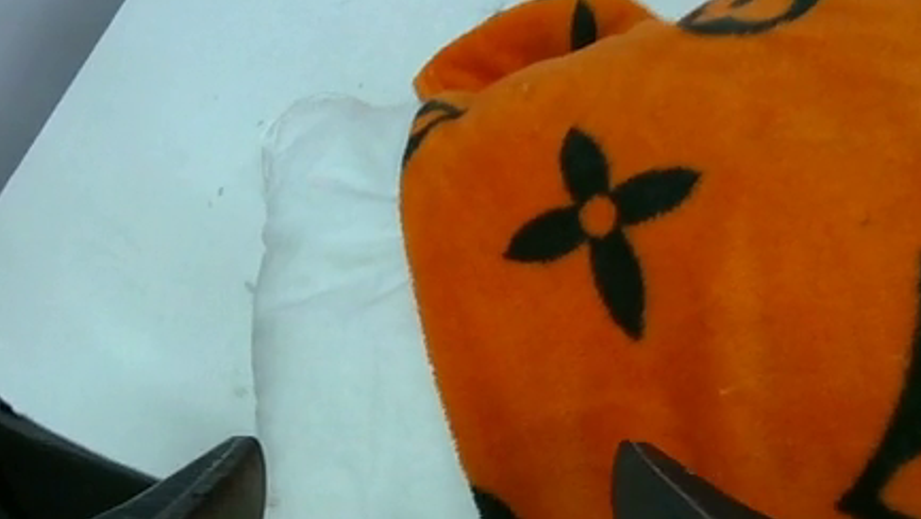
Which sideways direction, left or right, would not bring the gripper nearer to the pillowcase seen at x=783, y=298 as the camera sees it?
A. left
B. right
A

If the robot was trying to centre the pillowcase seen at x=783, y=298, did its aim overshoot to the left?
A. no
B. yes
B

